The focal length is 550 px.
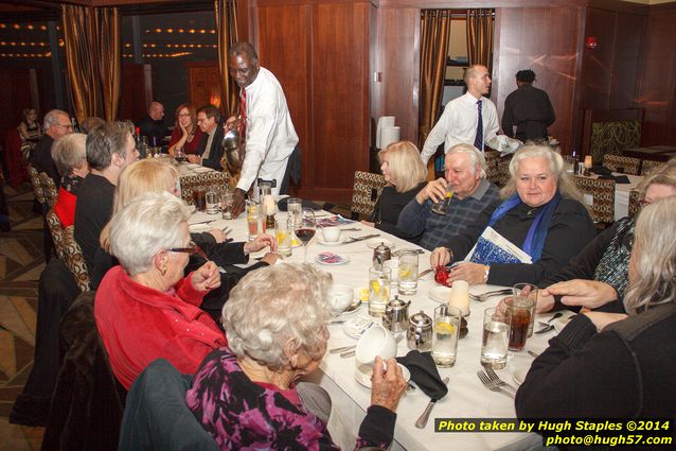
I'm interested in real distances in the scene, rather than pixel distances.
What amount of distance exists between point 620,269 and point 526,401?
46.0 inches

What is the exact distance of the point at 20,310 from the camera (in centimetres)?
428

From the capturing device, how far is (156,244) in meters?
1.84

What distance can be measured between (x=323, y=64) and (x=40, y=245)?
4.07 m

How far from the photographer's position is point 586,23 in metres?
7.73

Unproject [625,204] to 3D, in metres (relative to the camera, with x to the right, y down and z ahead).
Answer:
(2.38, -0.18, 4.54)

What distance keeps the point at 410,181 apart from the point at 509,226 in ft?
3.24

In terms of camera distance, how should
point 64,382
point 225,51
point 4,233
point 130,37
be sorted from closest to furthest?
1. point 64,382
2. point 4,233
3. point 225,51
4. point 130,37

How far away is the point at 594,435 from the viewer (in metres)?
1.34

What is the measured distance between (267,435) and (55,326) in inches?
52.6

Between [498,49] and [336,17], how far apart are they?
245 cm

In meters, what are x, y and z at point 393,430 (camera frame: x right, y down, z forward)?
(0.14, 0.52, 1.40)

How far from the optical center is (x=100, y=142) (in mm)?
3094

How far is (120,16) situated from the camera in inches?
328

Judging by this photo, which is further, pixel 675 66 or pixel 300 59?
pixel 675 66

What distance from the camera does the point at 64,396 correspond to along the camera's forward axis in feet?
5.32

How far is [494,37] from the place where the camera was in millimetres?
7848

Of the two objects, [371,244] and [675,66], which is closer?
[371,244]

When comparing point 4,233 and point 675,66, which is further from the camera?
point 675,66

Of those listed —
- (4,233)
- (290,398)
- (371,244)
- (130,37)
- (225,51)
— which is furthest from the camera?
(130,37)

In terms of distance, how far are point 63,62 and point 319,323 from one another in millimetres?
10688

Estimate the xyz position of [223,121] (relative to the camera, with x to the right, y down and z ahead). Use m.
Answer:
(-1.38, -1.24, 6.58)

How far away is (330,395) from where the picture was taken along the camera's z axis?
5.67 feet
